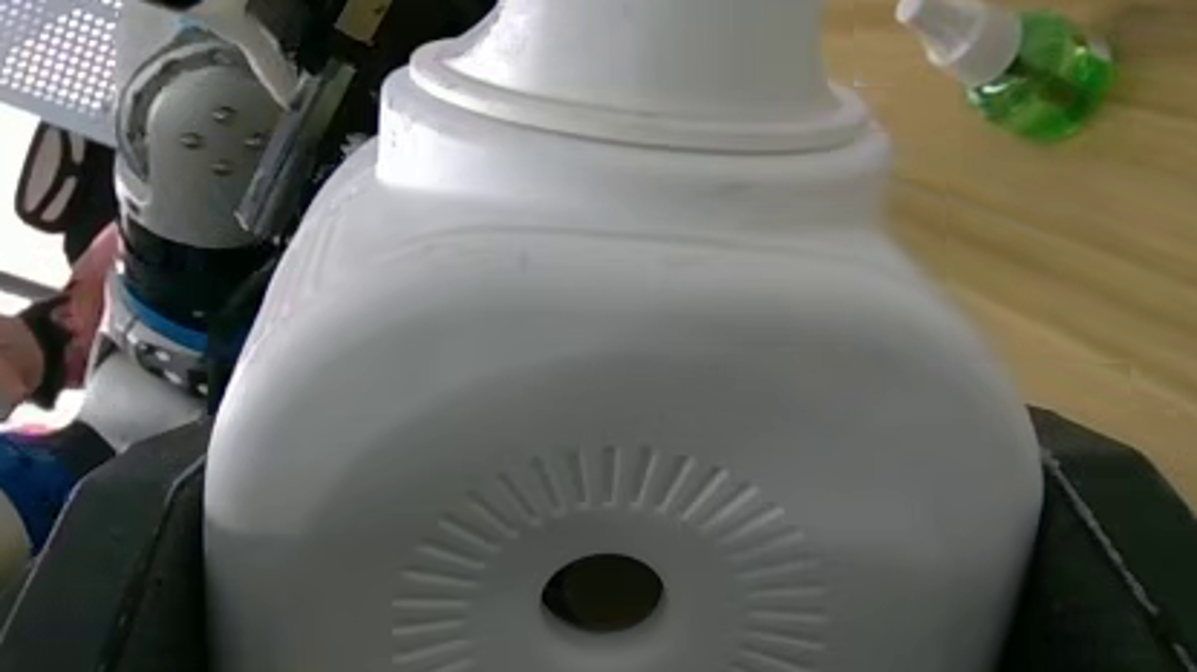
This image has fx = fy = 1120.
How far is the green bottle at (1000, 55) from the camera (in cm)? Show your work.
Real size ≈ 7.9 cm
Endpoints: (898, 4), (1096, 104)
Apparent size = sqrt((1096 - 898)^2 + (104 - 4)^2) = 222 px
Distance = focal length * real size / apparent size = 1120 * 7.9 / 222 = 39.9 cm
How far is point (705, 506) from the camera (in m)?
0.073
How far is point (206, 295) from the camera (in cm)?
33.9
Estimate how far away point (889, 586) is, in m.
0.074
